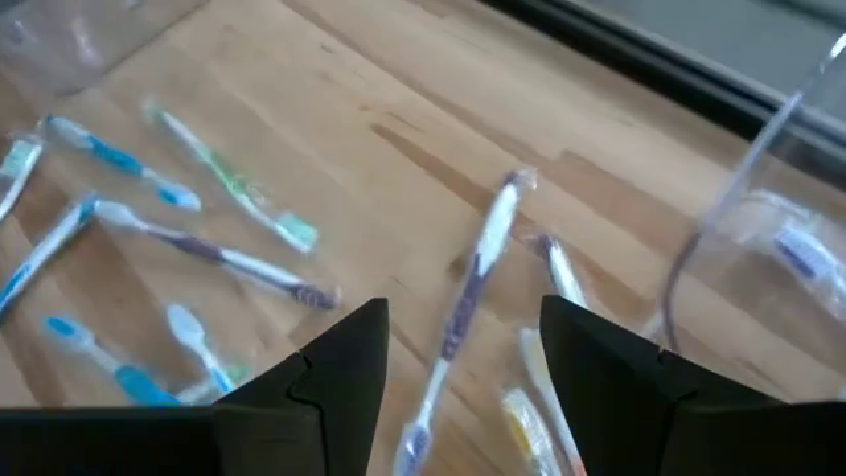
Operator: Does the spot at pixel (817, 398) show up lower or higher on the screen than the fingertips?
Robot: The spot at pixel (817, 398) is lower in the image.
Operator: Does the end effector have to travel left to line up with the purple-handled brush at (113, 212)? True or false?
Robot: true
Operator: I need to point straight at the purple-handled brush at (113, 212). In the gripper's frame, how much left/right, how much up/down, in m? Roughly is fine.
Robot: The gripper should go 0.24 metres left and 0.03 metres down.
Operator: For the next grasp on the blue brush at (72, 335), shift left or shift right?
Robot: Easy: left.
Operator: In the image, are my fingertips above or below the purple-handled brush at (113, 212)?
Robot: In the image, the fingertips are below the purple-handled brush at (113, 212).
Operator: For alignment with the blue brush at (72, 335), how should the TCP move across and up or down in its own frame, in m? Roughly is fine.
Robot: To line the gripper up with the blue brush at (72, 335) in its own frame, it should move 0.24 metres left and 0.10 metres down.
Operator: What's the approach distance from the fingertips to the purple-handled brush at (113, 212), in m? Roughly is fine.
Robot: About 0.19 metres along the axis.
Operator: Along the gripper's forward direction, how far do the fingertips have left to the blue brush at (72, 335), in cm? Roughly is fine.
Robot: 14 centimetres from the fingertips.
